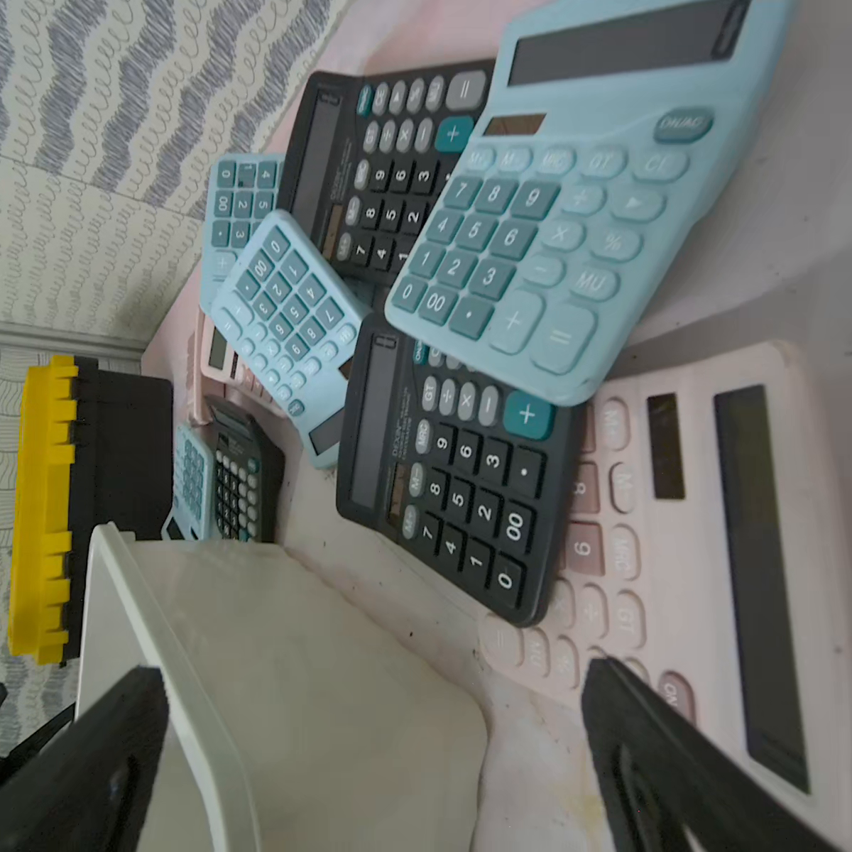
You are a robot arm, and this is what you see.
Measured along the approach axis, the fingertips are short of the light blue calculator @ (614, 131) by 0.148 m.
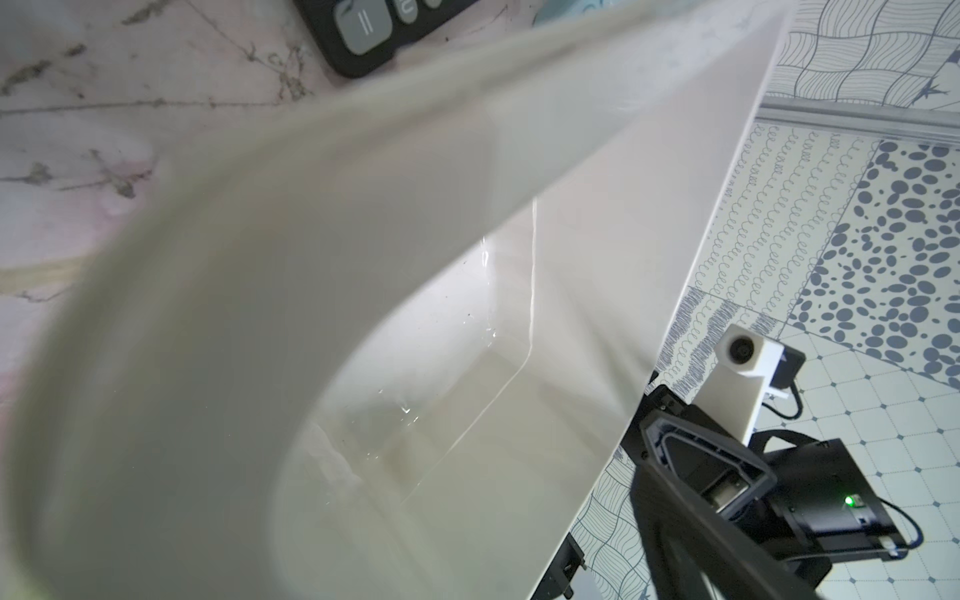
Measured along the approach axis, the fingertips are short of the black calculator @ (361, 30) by 0.121 m.
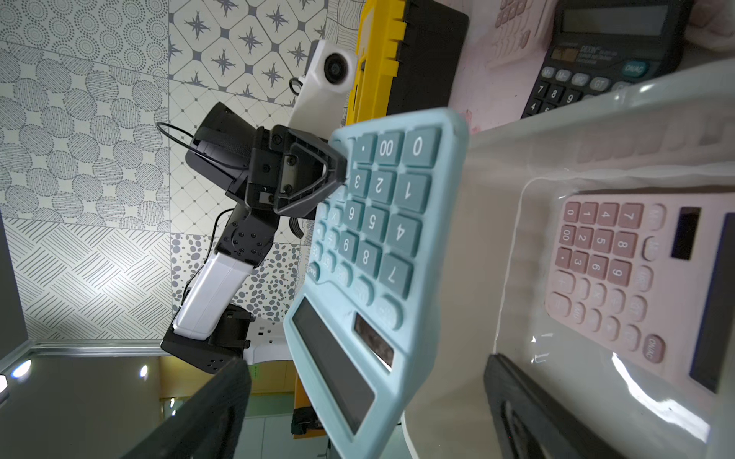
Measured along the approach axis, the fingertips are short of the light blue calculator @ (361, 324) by 0.036 m.
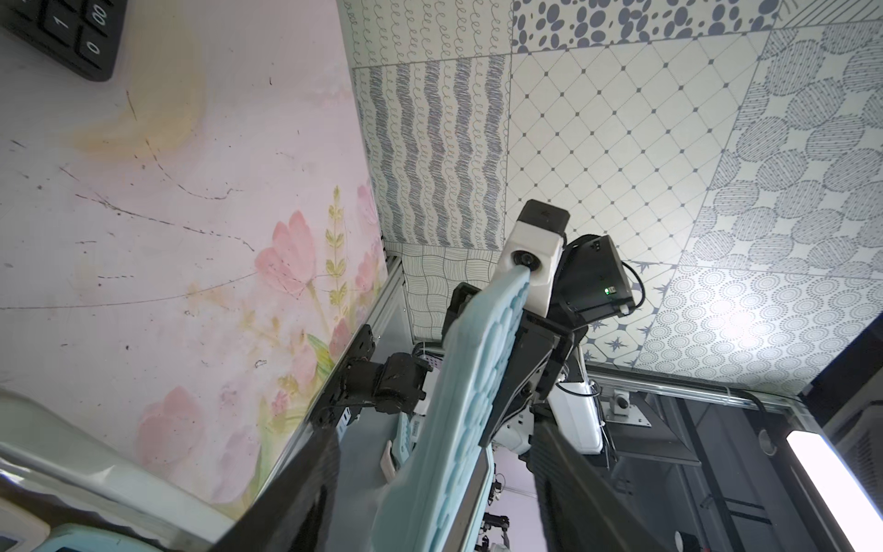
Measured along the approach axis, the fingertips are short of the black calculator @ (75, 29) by 0.167 m.
